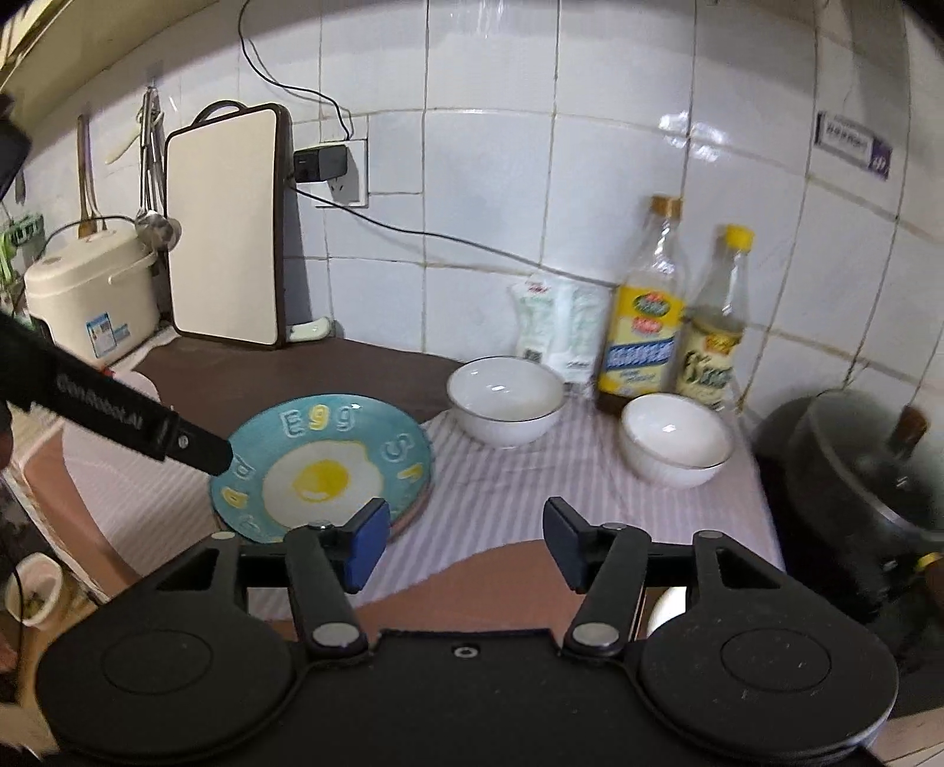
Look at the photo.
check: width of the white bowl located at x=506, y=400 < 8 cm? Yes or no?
no
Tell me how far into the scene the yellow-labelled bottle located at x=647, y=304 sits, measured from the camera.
43.1 cm or so.
